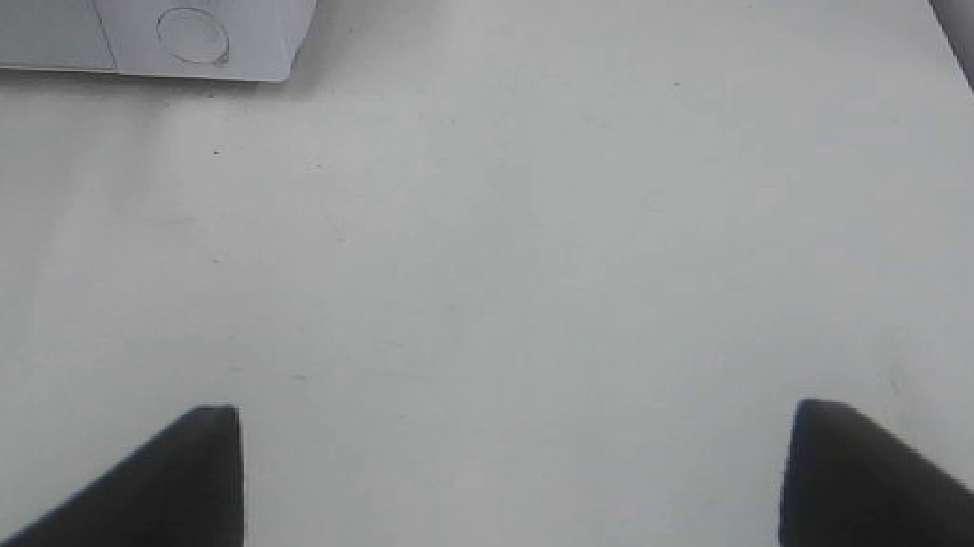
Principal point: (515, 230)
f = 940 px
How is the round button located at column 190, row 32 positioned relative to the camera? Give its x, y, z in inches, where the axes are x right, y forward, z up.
(-6.7, 19.5, 4.0)
